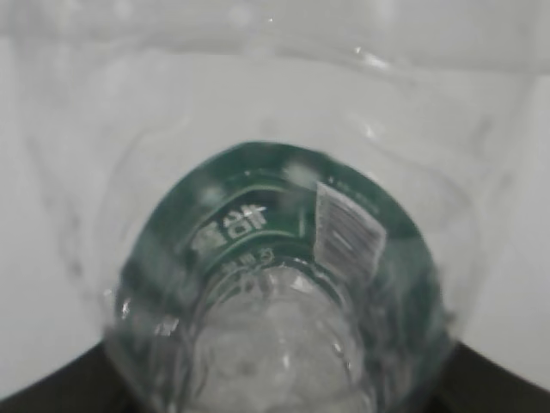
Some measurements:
In terms of distance to the camera, which is greater: the spot at pixel (x=511, y=76) or the spot at pixel (x=481, y=316)?
spot at pixel (x=511, y=76)
Given 50 centimetres, is the spot at pixel (x=21, y=166) nearer the camera than that? (Y/N)
Y
Compute the depth of the spot at pixel (x=334, y=13) in camera coordinates. Use cm. Round it.
35
what depth is the spot at pixel (x=350, y=26) at
Use cm. Round it.
36
Give the 3D distance separating the spot at pixel (x=350, y=26) and the spot at pixel (x=21, y=166). Use cm. Round it.
27
does the spot at pixel (x=479, y=22) sit closer to the lens than the spot at pixel (x=69, y=298) does
(Y/N)
N
Distance, the spot at pixel (x=69, y=298) to the spot at pixel (x=334, y=13)? Use cm. Round it.
29
